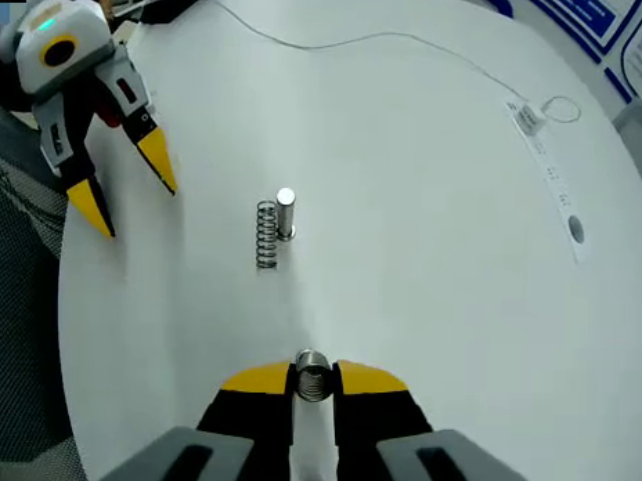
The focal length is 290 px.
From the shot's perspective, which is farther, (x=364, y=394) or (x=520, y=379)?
(x=520, y=379)

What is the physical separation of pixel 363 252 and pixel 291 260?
58 mm

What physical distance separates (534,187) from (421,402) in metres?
0.290

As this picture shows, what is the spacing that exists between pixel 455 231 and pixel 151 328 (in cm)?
27.4

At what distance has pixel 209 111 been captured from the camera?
0.270 meters

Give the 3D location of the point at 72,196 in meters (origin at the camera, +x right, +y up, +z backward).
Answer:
(-0.176, 0.028, -0.151)

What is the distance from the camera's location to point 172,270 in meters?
0.209

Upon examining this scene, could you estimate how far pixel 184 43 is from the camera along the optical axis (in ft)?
1.039

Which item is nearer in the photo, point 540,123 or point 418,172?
point 418,172

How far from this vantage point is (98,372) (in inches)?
6.63

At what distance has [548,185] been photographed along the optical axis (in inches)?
11.85

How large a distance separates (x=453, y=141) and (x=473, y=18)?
0.521 meters

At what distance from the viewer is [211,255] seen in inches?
8.58

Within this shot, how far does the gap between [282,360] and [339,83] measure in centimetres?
29.6

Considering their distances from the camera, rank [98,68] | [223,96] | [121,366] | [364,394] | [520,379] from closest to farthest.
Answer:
[364,394] → [98,68] → [121,366] → [520,379] → [223,96]

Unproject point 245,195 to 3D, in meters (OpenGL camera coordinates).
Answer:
(-0.064, 0.038, -0.240)

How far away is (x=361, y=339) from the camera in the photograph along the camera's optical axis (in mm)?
210

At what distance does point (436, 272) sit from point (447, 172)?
0.368 feet

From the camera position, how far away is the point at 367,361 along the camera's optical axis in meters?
0.204

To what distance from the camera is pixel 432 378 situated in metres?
0.204

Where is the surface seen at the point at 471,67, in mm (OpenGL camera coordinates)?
(253, 284, -376)

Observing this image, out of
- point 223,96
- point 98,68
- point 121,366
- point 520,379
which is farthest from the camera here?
point 223,96

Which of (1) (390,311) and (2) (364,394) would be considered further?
(1) (390,311)
